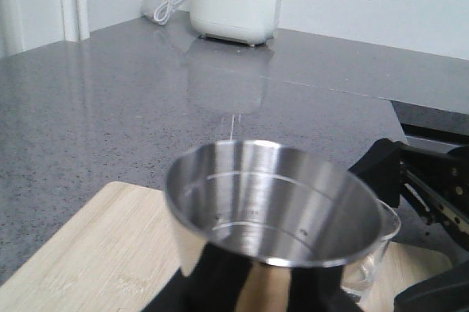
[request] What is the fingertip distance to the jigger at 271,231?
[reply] Around 20 mm.
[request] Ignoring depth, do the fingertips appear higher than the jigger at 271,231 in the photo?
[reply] No.
